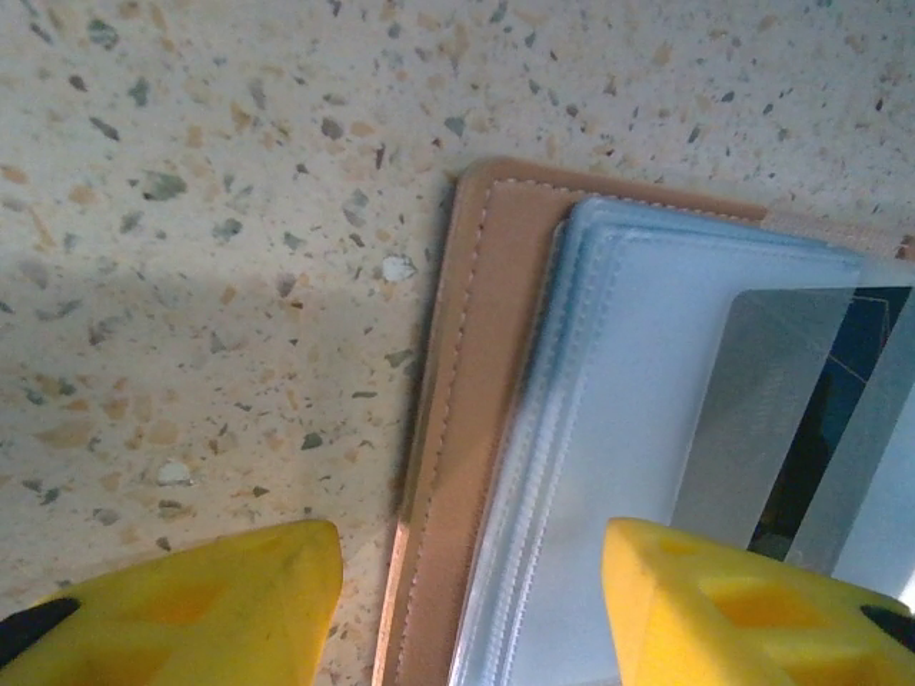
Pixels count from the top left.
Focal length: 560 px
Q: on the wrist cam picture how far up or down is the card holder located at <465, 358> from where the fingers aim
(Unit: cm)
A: up by 3.3
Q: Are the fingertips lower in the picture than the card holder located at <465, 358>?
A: yes
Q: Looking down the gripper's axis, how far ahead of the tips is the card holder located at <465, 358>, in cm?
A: 0.6
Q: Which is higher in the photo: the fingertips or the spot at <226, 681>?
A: the fingertips
